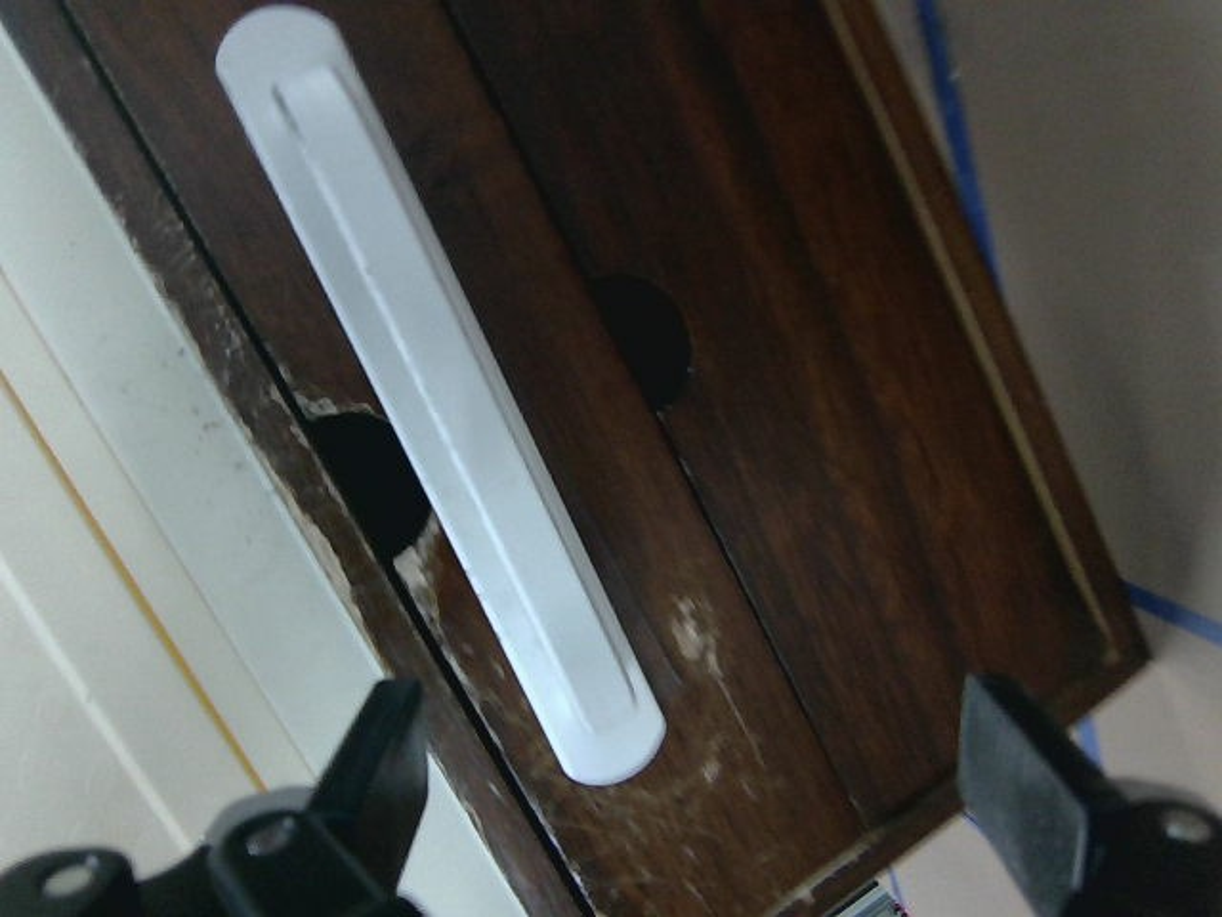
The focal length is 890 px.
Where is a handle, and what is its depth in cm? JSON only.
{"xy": [298, 96], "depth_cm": 19.3}
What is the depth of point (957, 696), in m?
0.274
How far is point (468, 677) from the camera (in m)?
0.230
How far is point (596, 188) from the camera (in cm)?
23.5
